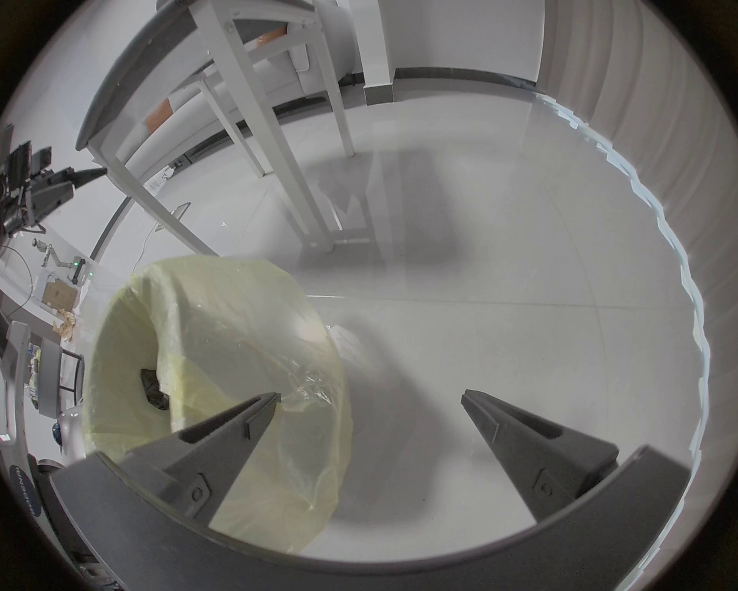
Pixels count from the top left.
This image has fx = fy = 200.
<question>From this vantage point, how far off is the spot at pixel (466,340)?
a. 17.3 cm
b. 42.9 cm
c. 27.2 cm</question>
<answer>c.</answer>
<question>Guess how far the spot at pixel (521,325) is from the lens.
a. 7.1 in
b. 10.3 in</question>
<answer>b.</answer>
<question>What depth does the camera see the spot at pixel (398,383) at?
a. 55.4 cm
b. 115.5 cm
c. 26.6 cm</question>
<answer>c.</answer>
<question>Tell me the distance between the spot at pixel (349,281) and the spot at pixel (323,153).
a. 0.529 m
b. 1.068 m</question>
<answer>a.</answer>
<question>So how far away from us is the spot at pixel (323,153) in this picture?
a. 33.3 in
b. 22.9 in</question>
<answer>b.</answer>
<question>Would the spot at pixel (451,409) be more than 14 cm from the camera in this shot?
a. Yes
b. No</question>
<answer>a.</answer>
